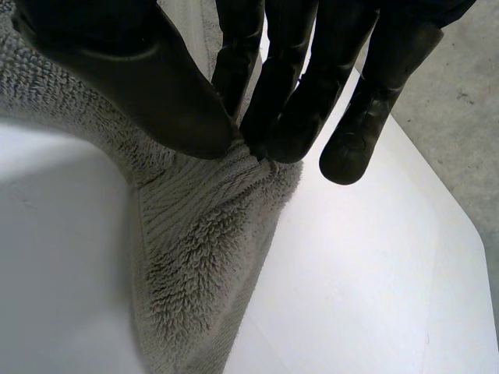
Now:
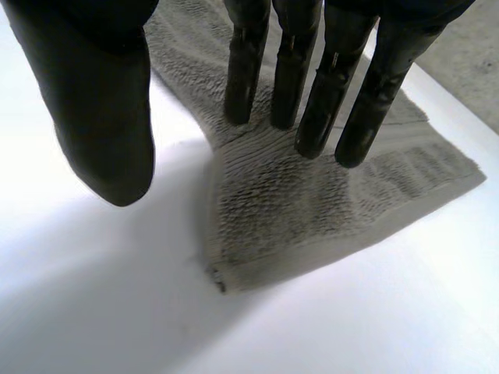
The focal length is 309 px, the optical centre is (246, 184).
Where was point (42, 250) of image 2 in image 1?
out of view
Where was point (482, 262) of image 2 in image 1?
[303, 239]
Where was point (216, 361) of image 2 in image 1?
out of view
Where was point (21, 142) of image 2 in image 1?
out of view
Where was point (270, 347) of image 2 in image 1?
out of view
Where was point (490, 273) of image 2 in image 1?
[309, 253]
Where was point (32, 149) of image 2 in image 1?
out of view
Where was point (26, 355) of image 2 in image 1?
out of view
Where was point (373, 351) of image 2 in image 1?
out of view
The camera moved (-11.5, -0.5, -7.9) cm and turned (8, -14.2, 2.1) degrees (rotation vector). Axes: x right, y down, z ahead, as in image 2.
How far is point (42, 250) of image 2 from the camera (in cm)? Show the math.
In image 1: out of view, so can't triangulate
Depth ≈ 13.7 cm
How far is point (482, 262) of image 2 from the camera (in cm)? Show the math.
In image 1: (303, 239)
Lens distortion: small
With the camera's turn undone = (303, 239) rotated by (-8, 14.2, -2.1) degrees = (395, 288)
Shift in x = 395 - 482 = -87 px
Pixels from centre = 395 - 246 = 149 px
Depth = (focal length * move right - pixels from centre * move ahead) / shift = (309 * (-11.5) - 149 * (-7.9)) / (-87) = (-3553.5 - (-1177.1)) / (-87) = -2376.4 / (-87) = 27.3 cm
